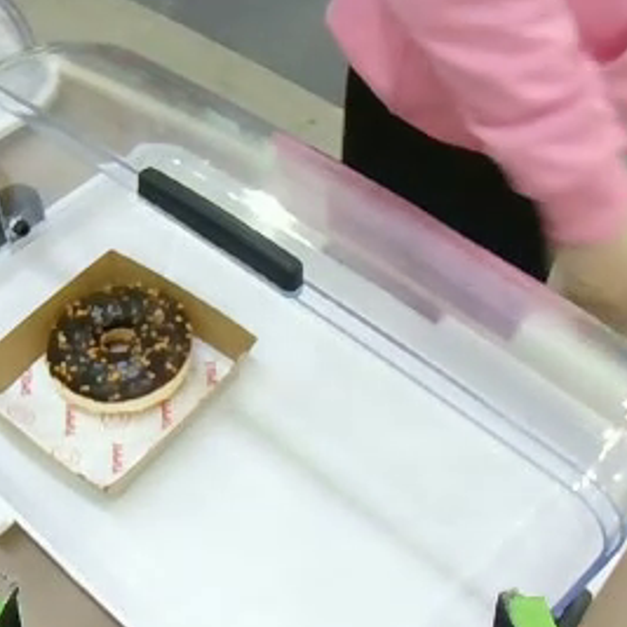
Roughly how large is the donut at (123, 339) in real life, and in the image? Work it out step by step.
True size ≈ 9.3 cm
Edges: (48, 348), (191, 348)
Size in pixels = 191 - 48 = 143 px
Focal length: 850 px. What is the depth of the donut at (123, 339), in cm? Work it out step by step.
Depth = focal length * true size / size in pixels = 850 * 9.3 / 143 = 55.3 cm
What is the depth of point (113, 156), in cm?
40.7
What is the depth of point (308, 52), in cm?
219.7
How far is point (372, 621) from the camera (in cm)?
45.6
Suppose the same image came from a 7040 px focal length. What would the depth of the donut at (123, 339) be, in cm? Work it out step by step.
Depth = focal length * true size / size in pixels = 7040 * 9.3 / 143 = 457.8 cm
